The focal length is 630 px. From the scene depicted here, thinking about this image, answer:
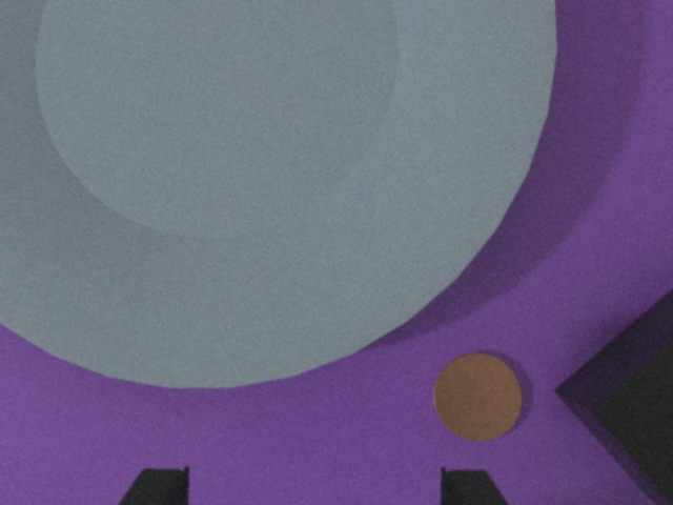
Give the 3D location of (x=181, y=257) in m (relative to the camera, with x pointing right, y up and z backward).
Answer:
(-0.044, -0.001, -0.181)

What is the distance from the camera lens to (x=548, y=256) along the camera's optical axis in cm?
17.9

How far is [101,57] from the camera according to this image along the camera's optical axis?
190mm

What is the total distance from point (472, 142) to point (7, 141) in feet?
0.439

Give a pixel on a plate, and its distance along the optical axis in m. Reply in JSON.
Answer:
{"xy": [253, 173], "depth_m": 0.183}

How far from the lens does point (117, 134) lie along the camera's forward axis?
188 millimetres

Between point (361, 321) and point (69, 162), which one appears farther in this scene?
point (69, 162)

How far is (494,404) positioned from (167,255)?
0.331 ft

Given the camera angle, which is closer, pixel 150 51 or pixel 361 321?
pixel 361 321

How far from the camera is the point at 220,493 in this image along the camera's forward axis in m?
0.182

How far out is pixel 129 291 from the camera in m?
0.177

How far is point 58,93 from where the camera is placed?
190 millimetres

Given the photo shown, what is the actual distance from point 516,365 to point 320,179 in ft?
0.250

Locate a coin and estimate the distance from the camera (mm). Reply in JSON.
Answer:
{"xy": [477, 397], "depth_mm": 176}

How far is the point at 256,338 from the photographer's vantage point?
170mm

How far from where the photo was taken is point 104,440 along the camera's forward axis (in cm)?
18.5

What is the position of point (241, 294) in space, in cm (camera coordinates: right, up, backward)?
(-2.6, -1.1, -17.4)

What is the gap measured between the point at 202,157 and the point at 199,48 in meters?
0.033
